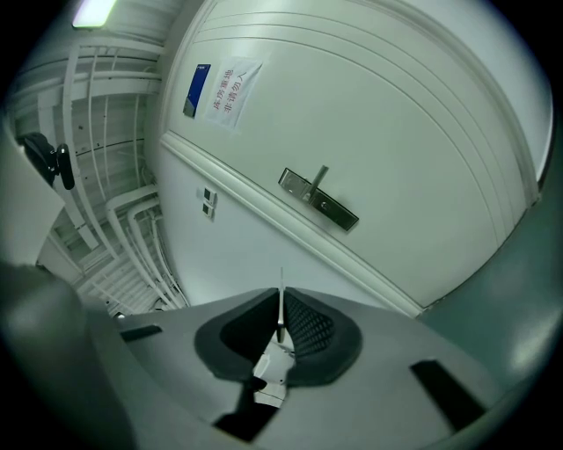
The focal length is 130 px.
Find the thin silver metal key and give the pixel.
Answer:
(280, 286)

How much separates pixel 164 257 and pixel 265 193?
7.385ft

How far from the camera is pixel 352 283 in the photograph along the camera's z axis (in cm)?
59.0

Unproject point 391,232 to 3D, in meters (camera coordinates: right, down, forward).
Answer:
(0.414, 0.035, 0.415)

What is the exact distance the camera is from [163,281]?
5.929 ft

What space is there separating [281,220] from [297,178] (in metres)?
0.189

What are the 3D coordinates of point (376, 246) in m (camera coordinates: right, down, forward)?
(0.383, 0.094, 0.464)

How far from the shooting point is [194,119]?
50.1 centimetres

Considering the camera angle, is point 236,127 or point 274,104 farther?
point 236,127

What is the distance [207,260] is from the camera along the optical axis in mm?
1115

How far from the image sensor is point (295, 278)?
73.5 cm

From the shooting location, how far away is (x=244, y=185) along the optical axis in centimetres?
57.3

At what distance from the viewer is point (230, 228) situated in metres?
0.753

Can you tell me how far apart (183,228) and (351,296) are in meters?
1.395

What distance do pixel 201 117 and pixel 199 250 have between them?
1.051 meters

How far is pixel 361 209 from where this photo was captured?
0.431m

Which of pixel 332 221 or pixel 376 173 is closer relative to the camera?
pixel 376 173

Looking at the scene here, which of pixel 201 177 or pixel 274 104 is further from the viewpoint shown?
pixel 201 177
